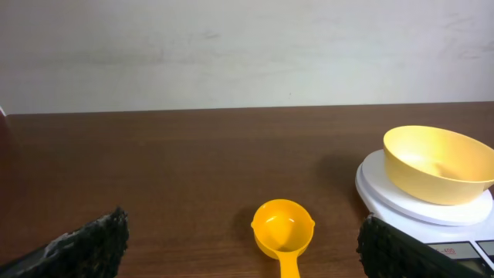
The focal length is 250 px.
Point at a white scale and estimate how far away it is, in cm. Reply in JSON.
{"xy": [453, 228], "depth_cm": 27.0}
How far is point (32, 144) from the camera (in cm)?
47.4
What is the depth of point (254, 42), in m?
0.549
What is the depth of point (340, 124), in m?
0.538
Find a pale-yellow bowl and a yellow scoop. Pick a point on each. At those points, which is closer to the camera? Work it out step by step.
Pale-yellow bowl: at (438, 161), depth ≈ 33.9 cm
Yellow scoop: at (283, 223), depth ≈ 29.1 cm
Comparison: 29.1 < 33.9
Closer to the camera: yellow scoop
